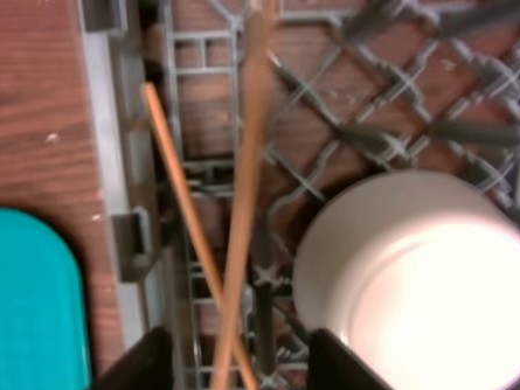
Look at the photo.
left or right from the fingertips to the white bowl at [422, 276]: Right.
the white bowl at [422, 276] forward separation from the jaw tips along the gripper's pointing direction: 59 millimetres.
